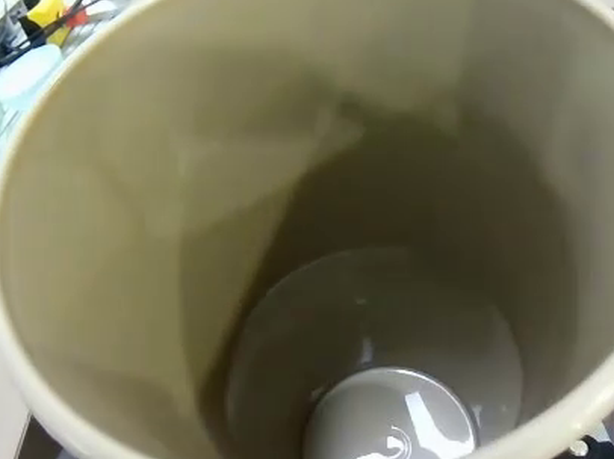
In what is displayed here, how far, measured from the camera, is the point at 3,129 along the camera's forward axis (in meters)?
0.693

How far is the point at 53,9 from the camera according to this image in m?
0.773

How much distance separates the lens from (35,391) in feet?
0.193

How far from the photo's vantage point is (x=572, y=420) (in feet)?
0.153

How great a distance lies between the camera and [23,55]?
70.9 cm
